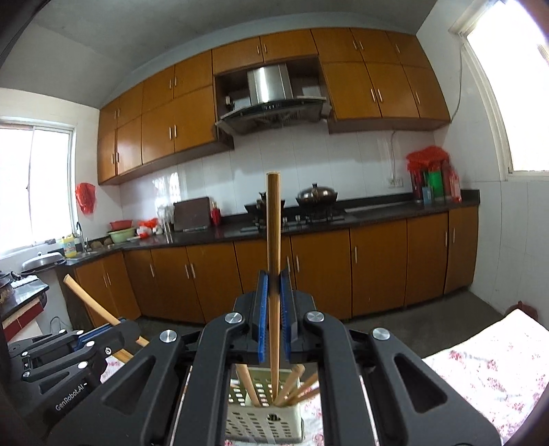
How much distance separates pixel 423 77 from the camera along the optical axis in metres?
1.12

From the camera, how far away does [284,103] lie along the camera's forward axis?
1.28m

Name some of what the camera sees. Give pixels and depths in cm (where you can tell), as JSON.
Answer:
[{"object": "perforated cream holder", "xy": [264, 418]}, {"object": "darker wooden stick", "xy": [273, 226], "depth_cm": 10.7}]

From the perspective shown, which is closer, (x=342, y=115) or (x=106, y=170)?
(x=342, y=115)

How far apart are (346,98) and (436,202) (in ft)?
3.42

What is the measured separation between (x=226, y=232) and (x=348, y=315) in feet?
3.37

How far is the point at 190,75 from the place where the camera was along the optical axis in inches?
55.23

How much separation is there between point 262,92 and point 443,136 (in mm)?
1630

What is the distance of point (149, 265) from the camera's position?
146.4cm

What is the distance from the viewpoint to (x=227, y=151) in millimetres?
1816

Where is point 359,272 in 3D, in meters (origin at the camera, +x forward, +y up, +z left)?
(1.240, -0.317, -0.542)

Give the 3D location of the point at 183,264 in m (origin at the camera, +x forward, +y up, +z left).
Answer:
(1.405, -0.298, 0.654)

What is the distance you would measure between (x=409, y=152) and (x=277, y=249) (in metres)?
2.02

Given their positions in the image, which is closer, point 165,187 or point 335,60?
point 335,60

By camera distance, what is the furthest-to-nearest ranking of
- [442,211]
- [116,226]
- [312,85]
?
[116,226], [312,85], [442,211]

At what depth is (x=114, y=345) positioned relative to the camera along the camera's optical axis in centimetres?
9.2

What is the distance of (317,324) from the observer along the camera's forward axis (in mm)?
73

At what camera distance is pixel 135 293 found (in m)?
1.55
